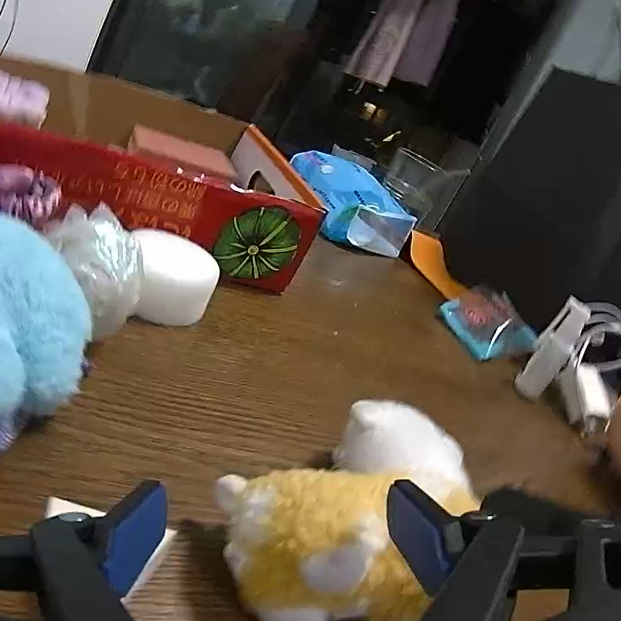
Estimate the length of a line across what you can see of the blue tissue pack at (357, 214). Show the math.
True size ≈ 15.8 cm
Edges: (295, 156), (399, 253)
Apparent size = √((399 − 295)² + (253 − 156)²) = 142 px
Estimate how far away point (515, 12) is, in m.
2.648
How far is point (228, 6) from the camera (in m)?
1.687
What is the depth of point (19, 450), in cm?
18.7
